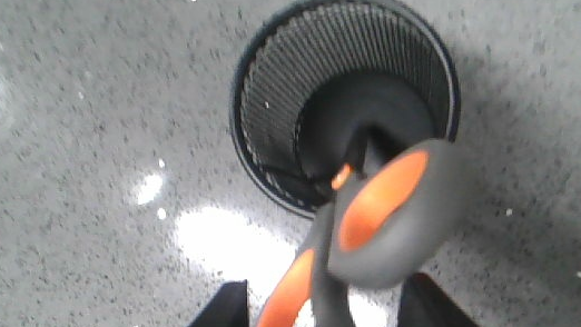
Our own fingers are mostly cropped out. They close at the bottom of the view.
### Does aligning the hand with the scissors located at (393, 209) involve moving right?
Yes

